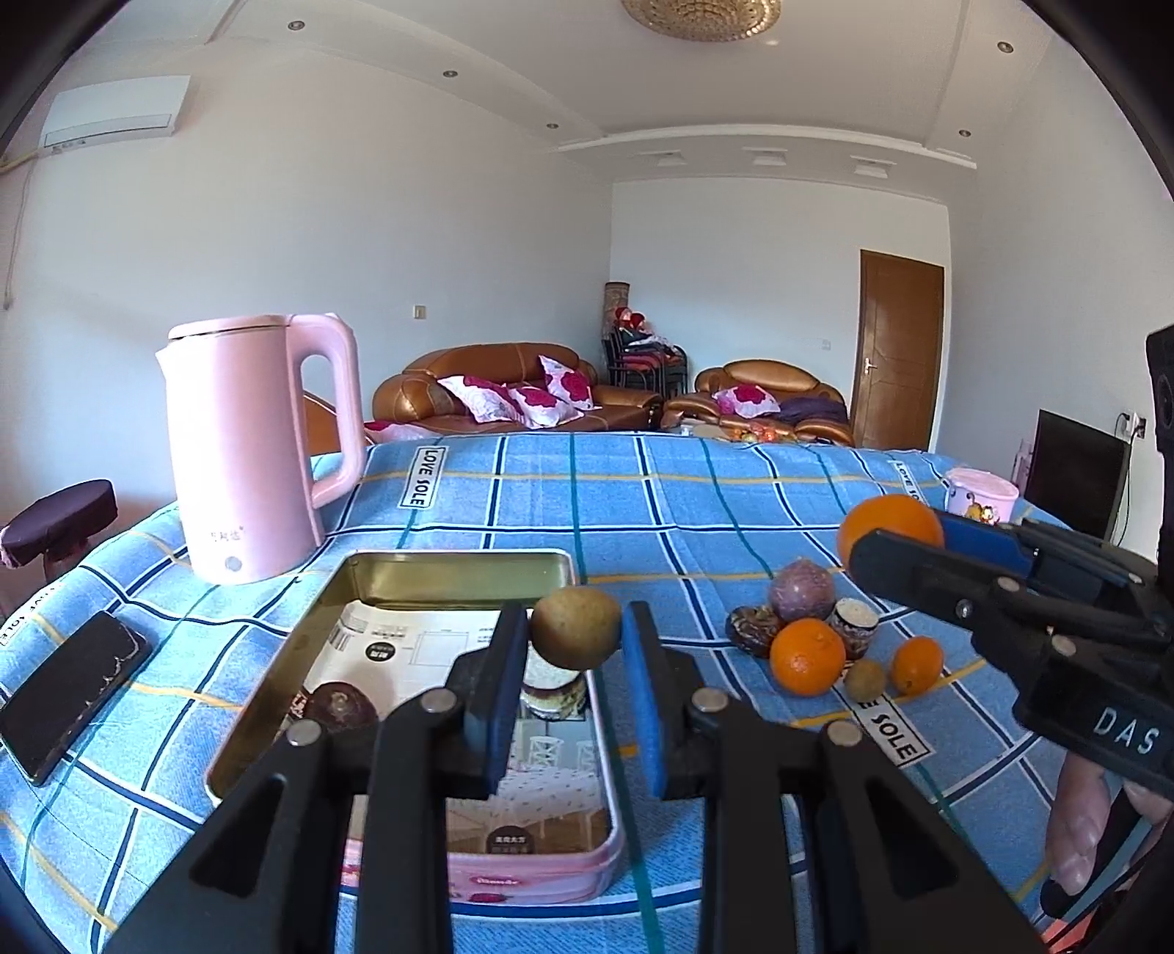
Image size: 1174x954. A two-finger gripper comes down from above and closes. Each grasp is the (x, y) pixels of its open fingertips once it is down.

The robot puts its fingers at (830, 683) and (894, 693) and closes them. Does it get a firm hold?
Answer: No

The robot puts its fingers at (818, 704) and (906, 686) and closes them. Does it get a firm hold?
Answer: No

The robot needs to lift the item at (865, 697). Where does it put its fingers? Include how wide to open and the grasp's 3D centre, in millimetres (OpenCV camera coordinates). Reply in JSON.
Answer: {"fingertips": [[848, 664], [878, 715]], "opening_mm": 45, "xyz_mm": [169, 109, 206]}

